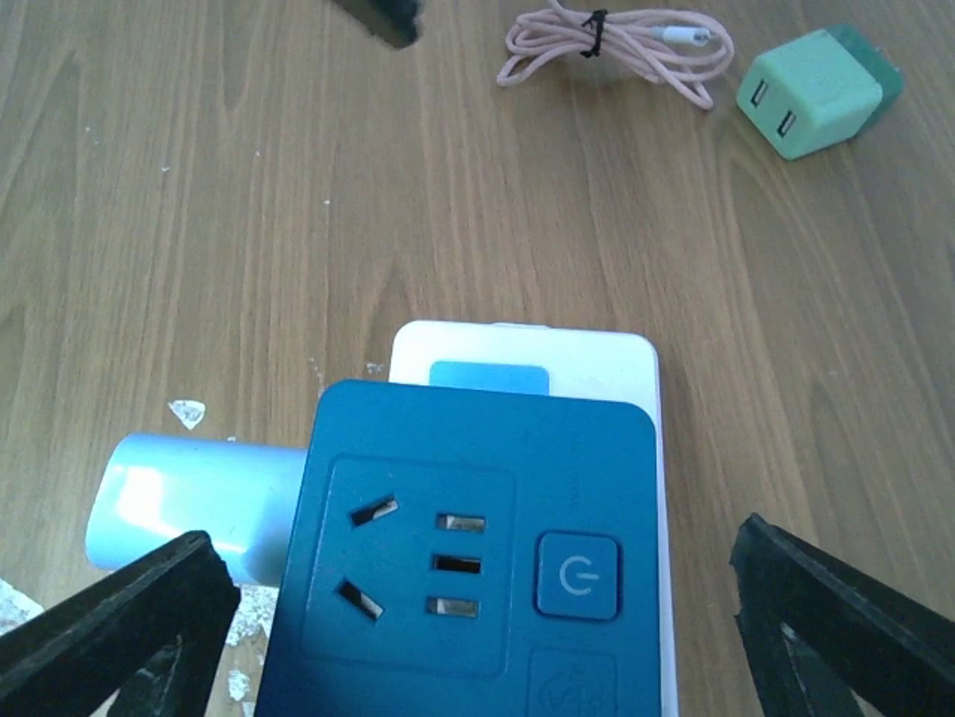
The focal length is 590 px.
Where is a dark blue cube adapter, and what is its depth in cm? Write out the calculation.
Position in the image: (472, 563)
Edge pixels: (290, 548), (655, 548)
Span in the image = 655 - 290 = 365 px
Actual span ≈ 5.8 cm
Depth = focal length × actual span / span in the image = 590 × 5.8 / 365 = 9.4 cm
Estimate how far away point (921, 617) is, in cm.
6.2
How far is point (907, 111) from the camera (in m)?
0.254
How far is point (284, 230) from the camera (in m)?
0.220
